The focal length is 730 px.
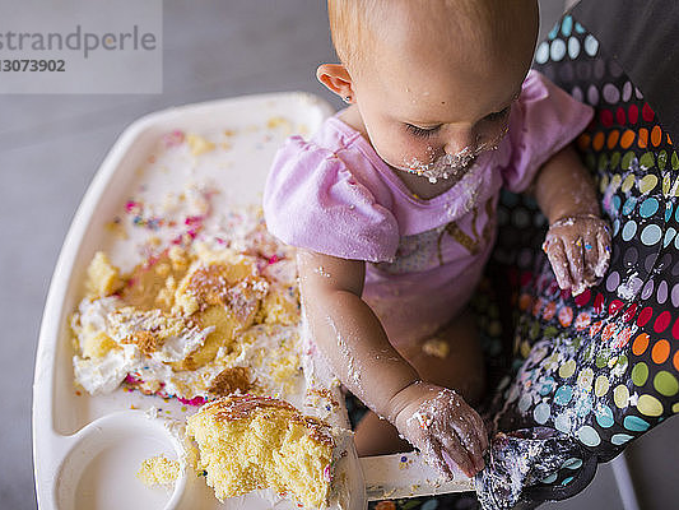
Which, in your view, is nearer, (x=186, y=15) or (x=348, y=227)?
(x=348, y=227)

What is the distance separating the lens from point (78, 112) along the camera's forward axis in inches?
56.8

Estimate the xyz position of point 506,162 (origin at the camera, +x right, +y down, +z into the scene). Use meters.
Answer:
(0.16, -0.09, 0.72)

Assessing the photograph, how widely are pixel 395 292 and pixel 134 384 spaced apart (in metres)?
0.27

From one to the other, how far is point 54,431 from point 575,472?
424mm

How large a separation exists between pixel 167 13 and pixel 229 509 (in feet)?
4.11

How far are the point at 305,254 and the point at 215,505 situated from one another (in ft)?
0.72

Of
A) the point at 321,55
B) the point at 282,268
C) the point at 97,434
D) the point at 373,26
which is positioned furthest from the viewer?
the point at 321,55

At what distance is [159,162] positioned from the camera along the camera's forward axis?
0.86 meters

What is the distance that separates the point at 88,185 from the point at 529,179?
2.96ft

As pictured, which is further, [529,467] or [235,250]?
[235,250]

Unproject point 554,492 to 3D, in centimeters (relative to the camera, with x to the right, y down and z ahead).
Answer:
(17, 19, 57)

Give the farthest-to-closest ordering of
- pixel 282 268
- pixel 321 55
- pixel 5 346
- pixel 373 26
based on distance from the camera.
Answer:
pixel 321 55
pixel 5 346
pixel 282 268
pixel 373 26

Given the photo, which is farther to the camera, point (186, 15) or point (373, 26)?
point (186, 15)

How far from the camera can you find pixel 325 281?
0.64m

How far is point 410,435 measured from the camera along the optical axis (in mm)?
569

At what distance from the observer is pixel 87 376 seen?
2.17ft

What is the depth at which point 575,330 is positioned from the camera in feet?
2.10

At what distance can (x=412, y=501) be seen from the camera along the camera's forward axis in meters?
0.68

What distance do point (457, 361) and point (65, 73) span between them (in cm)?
108

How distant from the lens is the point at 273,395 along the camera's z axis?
0.64 metres

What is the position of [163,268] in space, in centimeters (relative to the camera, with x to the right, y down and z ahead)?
(-18, 1, 75)

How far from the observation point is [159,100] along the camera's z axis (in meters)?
1.46
